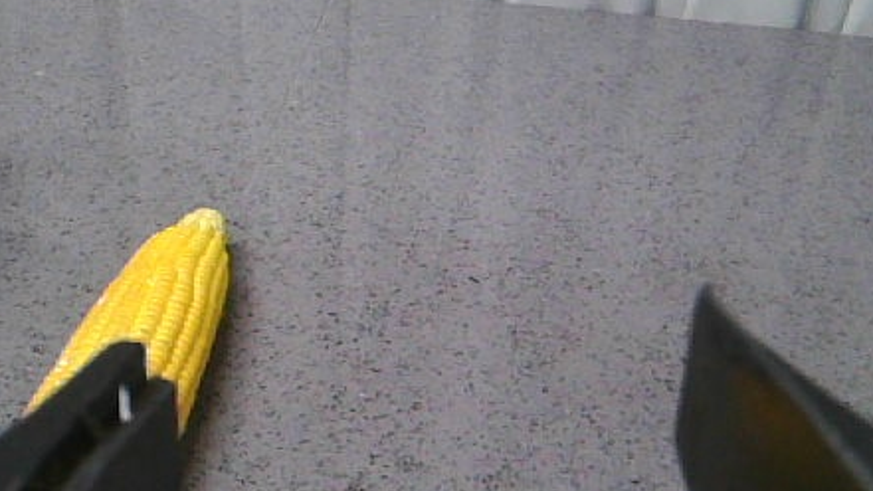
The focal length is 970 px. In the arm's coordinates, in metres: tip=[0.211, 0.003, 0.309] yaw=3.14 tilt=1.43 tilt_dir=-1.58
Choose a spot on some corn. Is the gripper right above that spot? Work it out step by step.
Corn: pixel (165, 301)
Going straight down, the gripper lands: below the picture
Offset right in the picture ≈ -0.090 m
Offset up in the picture ≈ 0.210 m
Picture right, in the arm's axes = (cos(yaw), sin(yaw)) = (cos(3.14), sin(3.14)) = (-1.000, 0.002)
Picture up, in the arm's axes = (-sin(yaw), cos(yaw)) = (-0.002, -1.000)
Move = offset right × picture right + offset up × picture up = -0.090 × (-1.000, 0.002) + 0.210 × (-0.002, -1.000) = (0.090, -0.210) m
New position = tip + move = (0.211, 0.003) + (0.090, -0.210) = (0.301, -0.207) m
Length of the move = √(0.090² + (-0.210)²) = 0.228 m
Lined up (within 0.02 m)? 0.228 ≥ 0.02, so no
